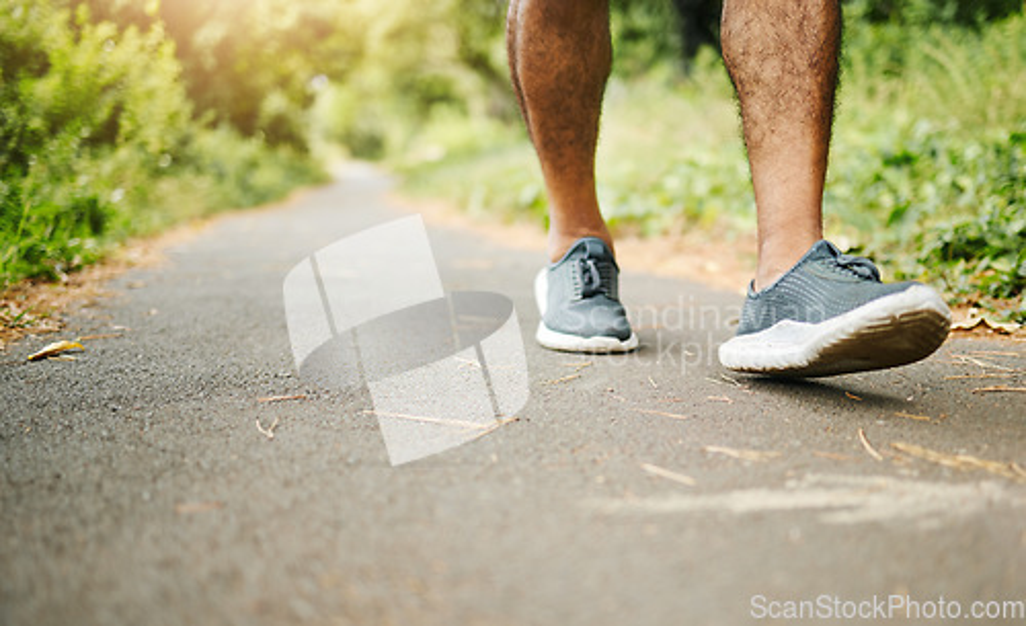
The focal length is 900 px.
**Question:** Taking 2000 mm as the threshold, is the gray sneaker seen at column 836, row 321 beyond it from the camera? Reply YES or NO.
**Answer:** NO.

**Question:** Estimate depth: the spot at column 774, row 138. (Unit: millimeters) Number only.
**Answer:** 1058

**Question:** Does the spot at column 848, row 343 appear closer to the camera than the spot at column 784, row 9 in this picture? Reply YES or NO.
**Answer:** YES.

**Question:** Work out how far the spot at column 774, row 44 is from the camera's viewpoint. (Unit: millimeters) Number only.
**Answer:** 1056

